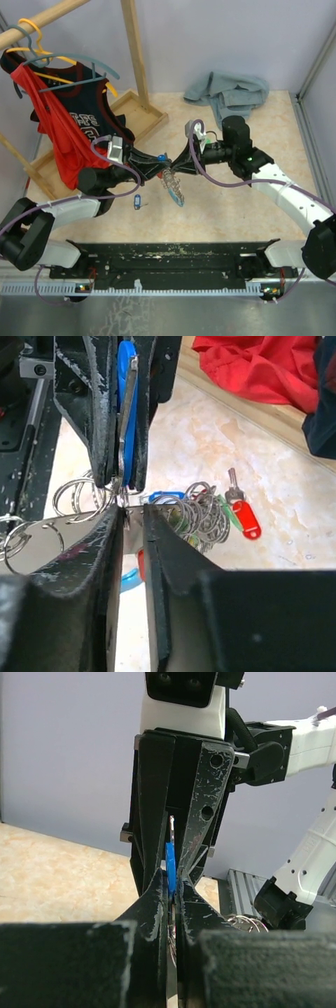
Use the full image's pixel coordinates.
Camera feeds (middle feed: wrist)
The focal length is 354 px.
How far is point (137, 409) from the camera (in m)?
0.117
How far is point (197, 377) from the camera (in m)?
0.511
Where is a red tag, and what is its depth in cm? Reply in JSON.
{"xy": [245, 518], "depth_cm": 41.2}
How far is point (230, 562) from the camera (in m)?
0.390
